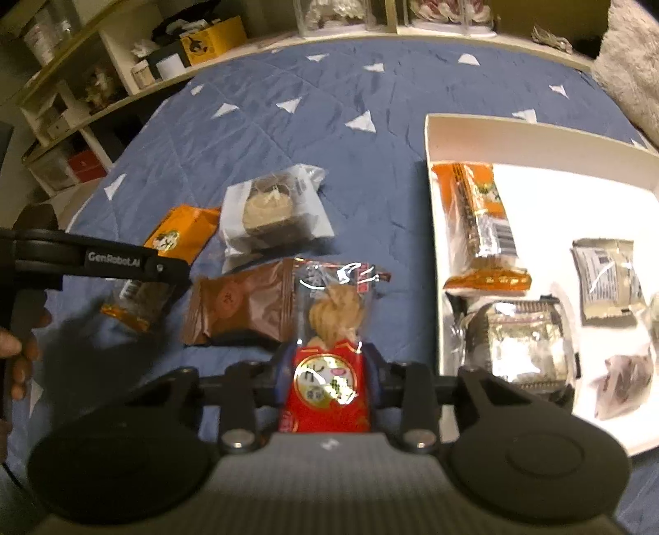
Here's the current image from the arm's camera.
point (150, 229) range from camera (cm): 26.6
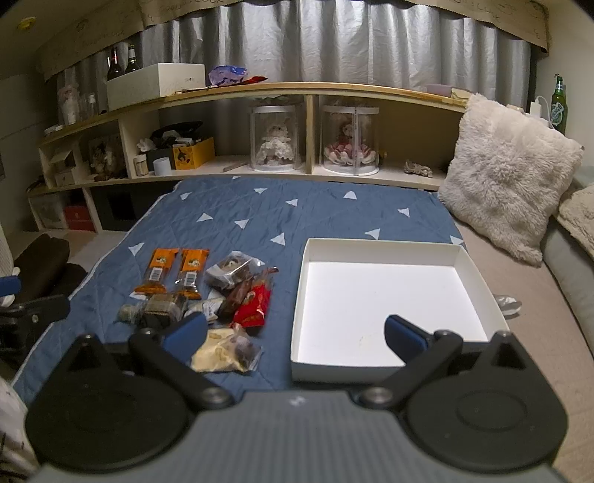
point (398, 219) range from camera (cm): 63.3
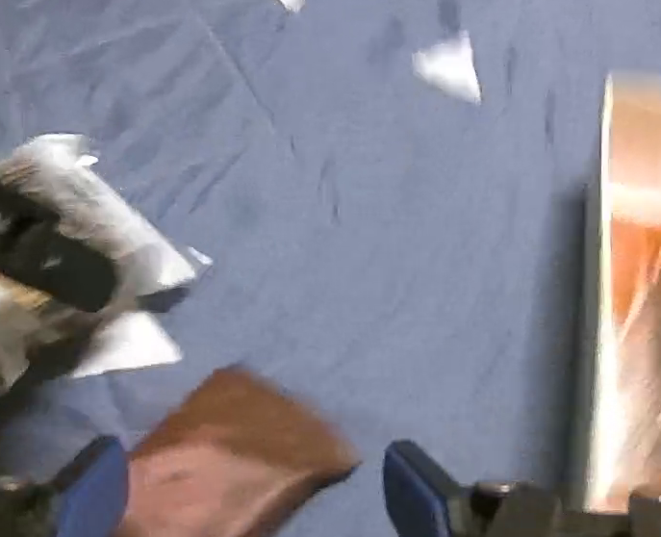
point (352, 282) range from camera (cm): 25.6
